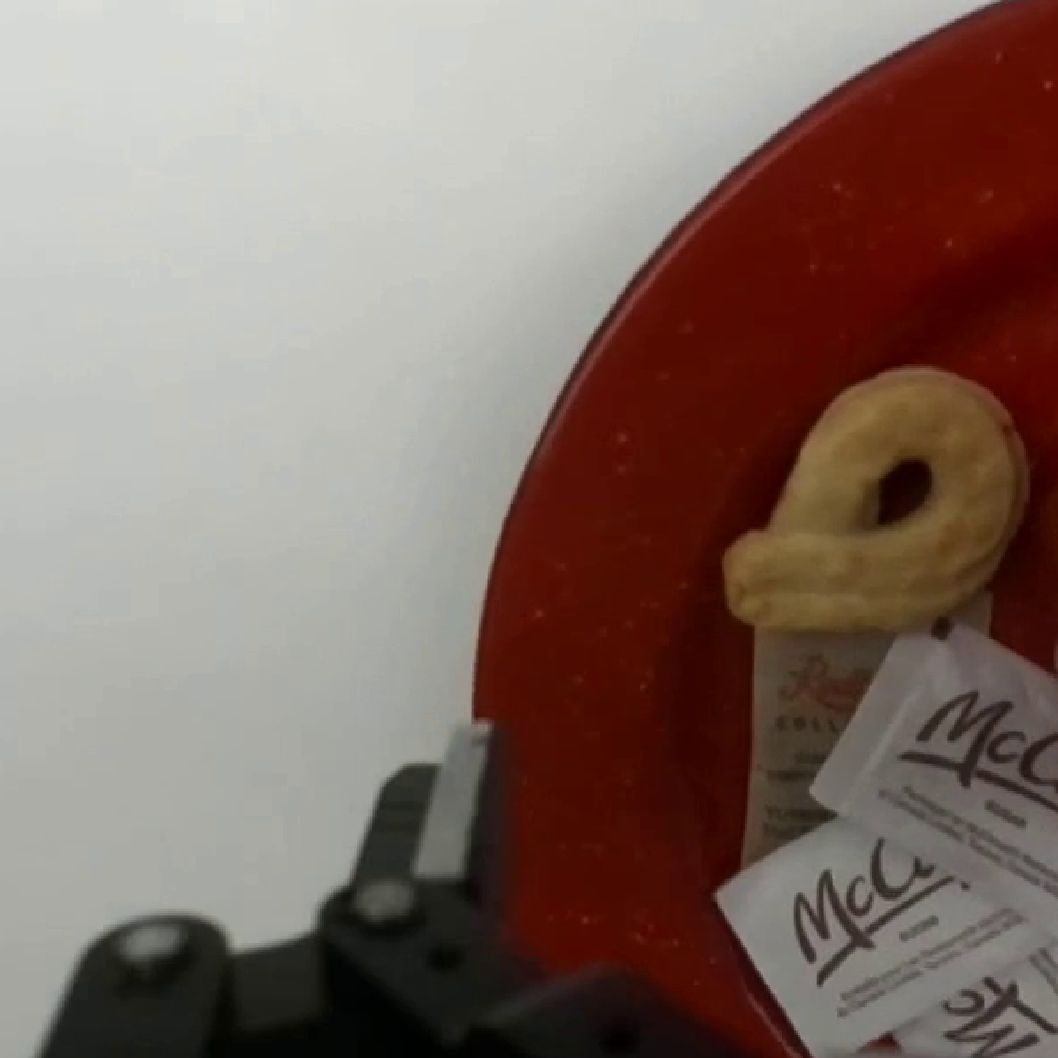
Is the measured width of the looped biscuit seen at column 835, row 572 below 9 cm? Yes
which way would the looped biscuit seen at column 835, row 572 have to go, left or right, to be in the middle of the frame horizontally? Left
